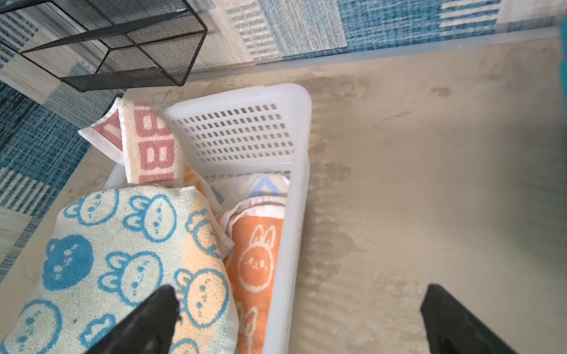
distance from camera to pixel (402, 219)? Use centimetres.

About 27.4 centimetres

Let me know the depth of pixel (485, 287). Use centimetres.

About 22.3 centimetres

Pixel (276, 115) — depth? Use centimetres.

About 31.1 centimetres

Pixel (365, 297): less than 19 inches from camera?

Yes

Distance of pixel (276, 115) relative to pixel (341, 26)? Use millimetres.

About 215 millimetres

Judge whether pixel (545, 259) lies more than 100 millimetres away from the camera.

Yes

